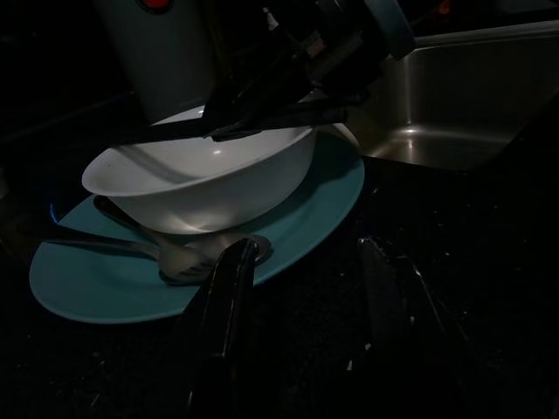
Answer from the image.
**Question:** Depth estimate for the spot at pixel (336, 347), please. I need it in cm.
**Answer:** 13.5cm

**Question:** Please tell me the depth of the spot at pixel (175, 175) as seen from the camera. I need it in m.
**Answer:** 0.265m

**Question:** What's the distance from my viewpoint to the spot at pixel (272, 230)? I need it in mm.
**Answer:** 201mm

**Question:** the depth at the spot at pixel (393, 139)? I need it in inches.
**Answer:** 24.7in

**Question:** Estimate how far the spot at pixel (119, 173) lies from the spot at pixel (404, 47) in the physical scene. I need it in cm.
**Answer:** 18.7cm

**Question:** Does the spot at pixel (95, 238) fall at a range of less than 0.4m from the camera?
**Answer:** yes

